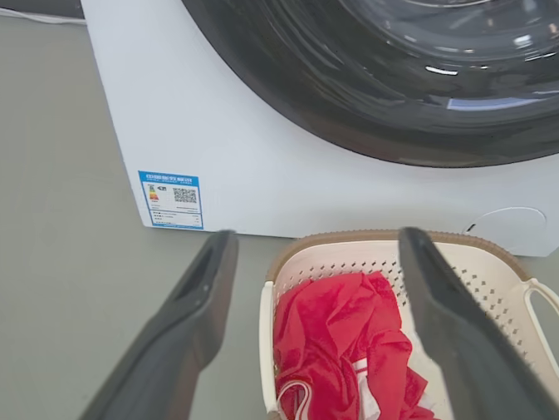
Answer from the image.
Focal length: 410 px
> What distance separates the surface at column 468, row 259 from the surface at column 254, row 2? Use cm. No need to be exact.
That's roughly 37 centimeters.
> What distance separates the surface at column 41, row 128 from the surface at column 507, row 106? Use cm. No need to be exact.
That's roughly 68 centimeters.
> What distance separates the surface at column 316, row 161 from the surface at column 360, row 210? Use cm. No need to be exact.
That's roughly 11 centimeters.
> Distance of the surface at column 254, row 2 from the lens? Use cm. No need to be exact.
It's 28 centimeters away.
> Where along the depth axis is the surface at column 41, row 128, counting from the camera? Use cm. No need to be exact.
It's 69 centimeters away.
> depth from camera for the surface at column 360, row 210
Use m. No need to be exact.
It's about 0.51 meters away.
